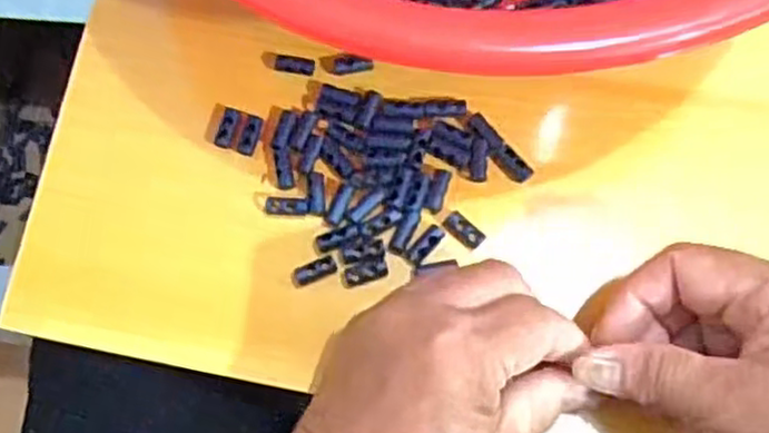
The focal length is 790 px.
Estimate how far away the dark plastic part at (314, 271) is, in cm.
34.2
